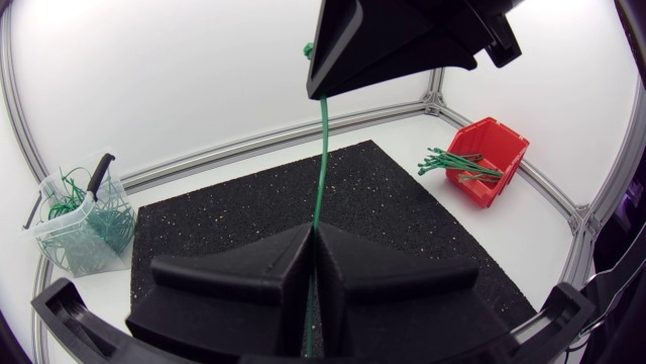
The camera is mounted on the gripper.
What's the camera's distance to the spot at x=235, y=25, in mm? 413 mm
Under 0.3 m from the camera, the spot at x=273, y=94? No
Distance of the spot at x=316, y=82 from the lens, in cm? 10.2 cm
